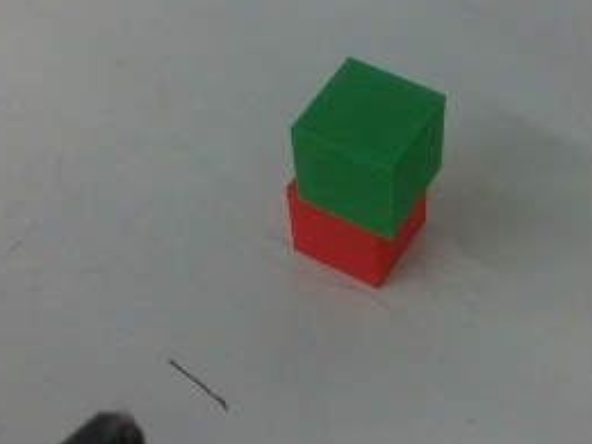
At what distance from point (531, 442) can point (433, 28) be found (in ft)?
0.889

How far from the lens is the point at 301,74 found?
1.968 ft

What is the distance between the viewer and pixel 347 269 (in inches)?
20.11

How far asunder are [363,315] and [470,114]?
0.474ft

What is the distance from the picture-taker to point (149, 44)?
620 mm

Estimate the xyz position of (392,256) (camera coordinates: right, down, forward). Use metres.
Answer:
(0.047, 0.017, 0.501)

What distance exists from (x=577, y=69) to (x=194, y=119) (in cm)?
22.3

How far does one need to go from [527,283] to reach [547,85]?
0.138 meters

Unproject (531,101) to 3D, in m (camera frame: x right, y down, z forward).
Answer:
(0.134, -0.069, 0.577)

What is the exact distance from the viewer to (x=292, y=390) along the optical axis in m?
0.476

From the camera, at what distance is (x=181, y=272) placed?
0.520m

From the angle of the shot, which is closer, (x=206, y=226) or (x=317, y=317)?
(x=317, y=317)

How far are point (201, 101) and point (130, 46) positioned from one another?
6.4 cm

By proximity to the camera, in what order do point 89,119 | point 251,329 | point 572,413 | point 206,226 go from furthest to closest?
point 89,119 → point 206,226 → point 251,329 → point 572,413

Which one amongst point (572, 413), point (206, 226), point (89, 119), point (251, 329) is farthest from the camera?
point (89, 119)

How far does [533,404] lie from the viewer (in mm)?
465

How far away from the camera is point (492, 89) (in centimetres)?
58.4

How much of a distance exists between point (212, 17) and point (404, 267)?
21.6 centimetres

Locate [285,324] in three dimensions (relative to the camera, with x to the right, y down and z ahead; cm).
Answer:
(-0.5, 5.0, 49.8)

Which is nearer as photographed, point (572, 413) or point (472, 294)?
point (572, 413)

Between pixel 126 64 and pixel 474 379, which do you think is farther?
pixel 126 64

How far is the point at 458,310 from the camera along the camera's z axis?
49.7cm

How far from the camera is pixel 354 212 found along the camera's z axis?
0.467 metres
